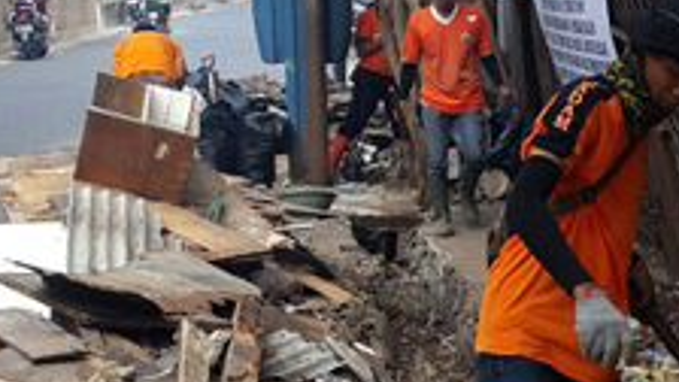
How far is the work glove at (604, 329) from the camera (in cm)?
477.7
